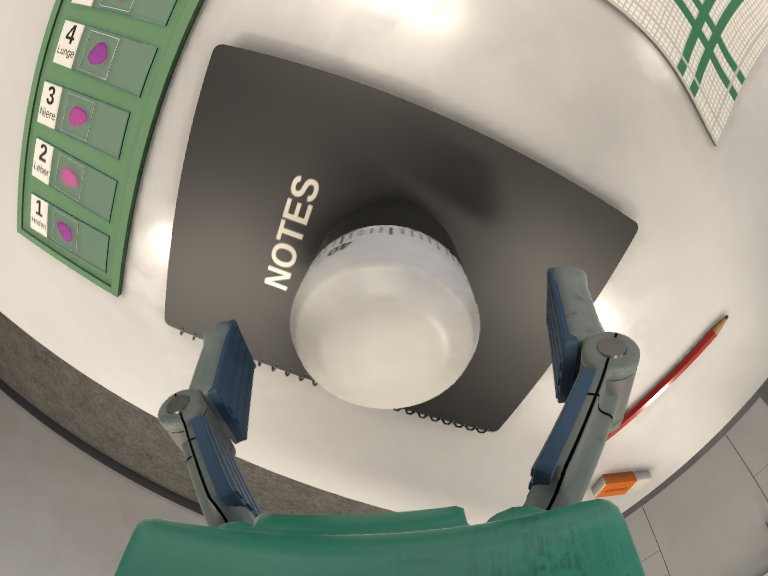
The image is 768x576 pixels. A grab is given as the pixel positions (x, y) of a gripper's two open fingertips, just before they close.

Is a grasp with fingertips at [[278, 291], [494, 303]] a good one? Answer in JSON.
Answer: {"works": true}

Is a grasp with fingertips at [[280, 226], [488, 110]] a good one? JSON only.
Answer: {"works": false, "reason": "slips"}

